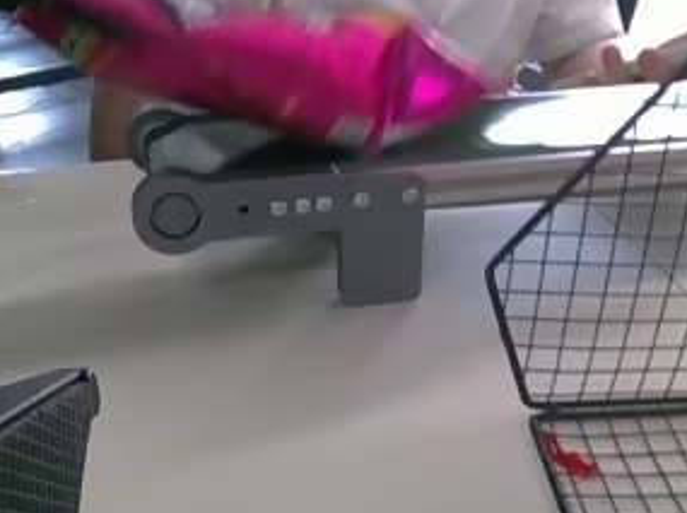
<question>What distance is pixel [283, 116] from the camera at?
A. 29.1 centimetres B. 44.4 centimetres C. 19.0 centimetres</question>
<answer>B. 44.4 centimetres</answer>
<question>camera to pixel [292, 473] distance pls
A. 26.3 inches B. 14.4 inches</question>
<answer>B. 14.4 inches</answer>
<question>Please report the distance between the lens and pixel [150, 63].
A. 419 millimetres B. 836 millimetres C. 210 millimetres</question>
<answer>A. 419 millimetres</answer>
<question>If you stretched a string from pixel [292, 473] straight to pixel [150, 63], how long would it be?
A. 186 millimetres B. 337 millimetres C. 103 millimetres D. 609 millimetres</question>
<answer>A. 186 millimetres</answer>
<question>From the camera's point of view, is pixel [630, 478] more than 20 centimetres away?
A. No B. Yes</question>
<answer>B. Yes</answer>
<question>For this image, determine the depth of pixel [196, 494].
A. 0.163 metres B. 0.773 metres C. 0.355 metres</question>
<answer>C. 0.355 metres</answer>
